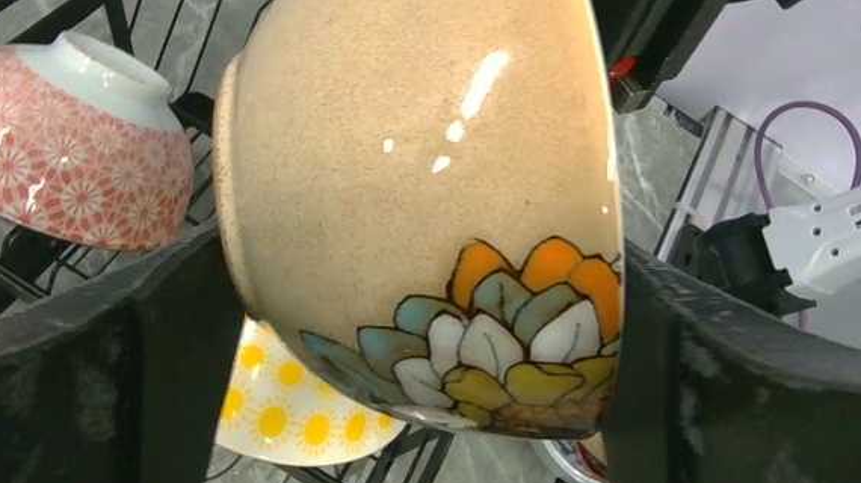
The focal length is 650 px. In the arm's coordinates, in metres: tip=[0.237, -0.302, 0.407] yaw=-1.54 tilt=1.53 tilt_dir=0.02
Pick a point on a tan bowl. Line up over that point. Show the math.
Tan bowl: at (417, 195)
Spot straight below the gripper: (409, 222)
Gap right in the image: about -0.011 m
Gap up in the image: about -0.025 m, after correcting for the viewing angle (in raw pixels, the point is above the landing spot)
Image right, in the arm's axes = (cos(yaw), sin(yaw)) = (cos(-1.54), sin(-1.54)) = (0.031, -1.000)
Image up, in the arm's axes = (-sin(yaw), cos(yaw)) = (1.000, 0.031)
Move = gap right * image right + gap up * image up = -0.011 * (0.031, -1.000) + (-0.025) * (1.000, 0.031) = (-0.025, 0.010) m
Target = tip + move = (0.237, -0.302) + (-0.025, 0.010) = (0.212, -0.292) m
Distance to move = sqrt((-0.025)^2 + 0.010^2) = 0.027 m
Lined up already (within 0.02 m)? 0.027 >= 0.02, so no
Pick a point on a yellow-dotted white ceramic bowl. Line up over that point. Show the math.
Yellow-dotted white ceramic bowl: at (293, 424)
Spot straight below the gripper: (409, 222)
Gap right in the image: about -0.013 m
Gap up in the image: about -0.019 m
Image right, in the arm's axes = (cos(yaw), sin(yaw)) = (cos(-1.54), sin(-1.54)) = (0.031, -1.000)
Image up, in the arm's axes = (-sin(yaw), cos(yaw)) = (1.000, 0.031)
Move = gap right * image right + gap up * image up = -0.013 * (0.031, -1.000) + (-0.019) * (1.000, 0.031) = (-0.019, 0.012) m
Target = tip + move = (0.237, -0.302) + (-0.019, 0.012) = (0.218, -0.290) m
Distance to move = sqrt((-0.019)^2 + 0.012^2) = 0.022 m
Lined up already (within 0.02 m)? 0.022 >= 0.02, so no
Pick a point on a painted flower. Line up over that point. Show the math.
Painted flower: at (488, 359)
Spot straight below the gripper: (409, 222)
Gap right in the image: about 0.004 m
Gap up in the image: about -0.042 m
Image right, in the arm's axes = (cos(yaw), sin(yaw)) = (cos(-1.54), sin(-1.54)) = (0.031, -1.000)
Image up, in the arm's axes = (-sin(yaw), cos(yaw)) = (1.000, 0.031)
Move = gap right * image right + gap up * image up = 0.004 * (0.031, -1.000) + (-0.042) * (1.000, 0.031) = (-0.042, -0.005) m
Target = tip + move = (0.237, -0.302) + (-0.042, -0.005) = (0.195, -0.307) m
Distance to move = sqrt((-0.042)^2 + (-0.005)^2) = 0.042 m
Lined up already (within 0.02 m)? 0.042 >= 0.02, so no
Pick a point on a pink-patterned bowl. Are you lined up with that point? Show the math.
Pink-patterned bowl: at (44, 130)
Spot straight below the gripper: (409, 222)
Gap right in the image: about -0.115 m
Gap up in the image: about 0.066 m
Image right, in the arm's axes = (cos(yaw), sin(yaw)) = (cos(-1.54), sin(-1.54)) = (0.031, -1.000)
Image up, in the arm's axes = (-sin(yaw), cos(yaw)) = (1.000, 0.031)
Move = gap right * image right + gap up * image up = -0.115 * (0.031, -1.000) + 0.066 * (1.000, 0.031) = (0.062, 0.117) m
Target = tip + move = (0.237, -0.302) + (0.062, 0.117) = (0.299, -0.185) m
Distance to move = sqrt(0.062^2 + 0.117^2) = 0.132 m
Lined up (within 0.02 m)? 0.132 >= 0.02, so no
